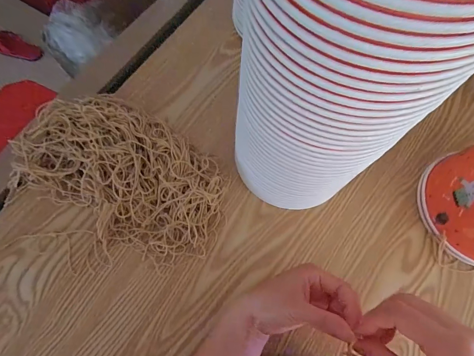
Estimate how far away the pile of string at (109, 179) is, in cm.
36.0
